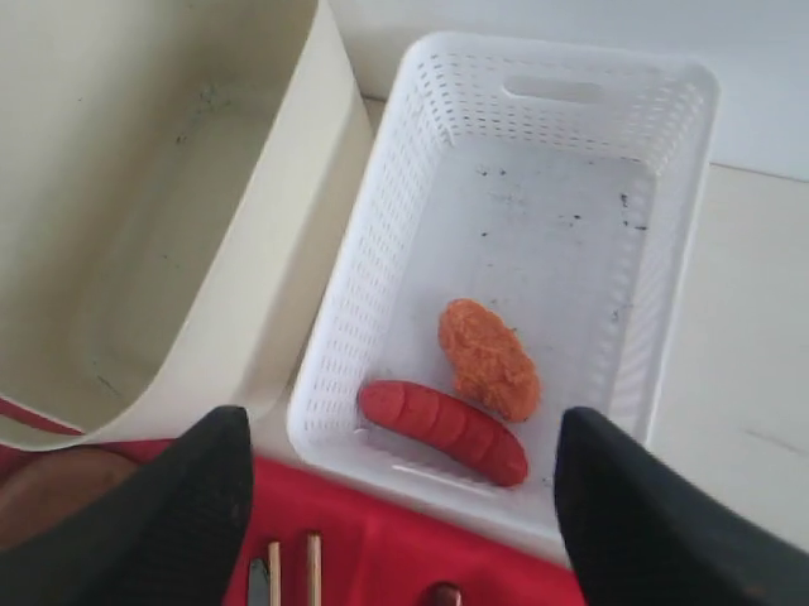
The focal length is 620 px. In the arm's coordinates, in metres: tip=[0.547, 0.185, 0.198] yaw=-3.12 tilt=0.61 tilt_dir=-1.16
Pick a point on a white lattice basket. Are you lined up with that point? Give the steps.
White lattice basket: pixel (535, 173)
Spot straight below the gripper: (497, 425)
Error right in the image: about 0.022 m
Error up in the image: about 0.143 m
Image right, in the arm's axes = (cos(yaw), sin(yaw)) = (cos(-3.12), sin(-3.12)) = (-1.000, -0.022)
Image up, in the arm's axes = (-sin(yaw), cos(yaw)) = (0.022, -1.000)
Move = error right * image right + error up * image up = 0.022 * (-1.000, -0.022) + 0.143 * (0.022, -1.000) = (-0.019, -0.143) m
Goal = tip + move = (0.547, 0.185) + (-0.019, -0.143) = (0.528, 0.042) m
Length of the move = sqrt((-0.019)^2 + (-0.143)^2) = 0.144 m
Lined up (within 0.02 m)? 0.144 >= 0.02, so no
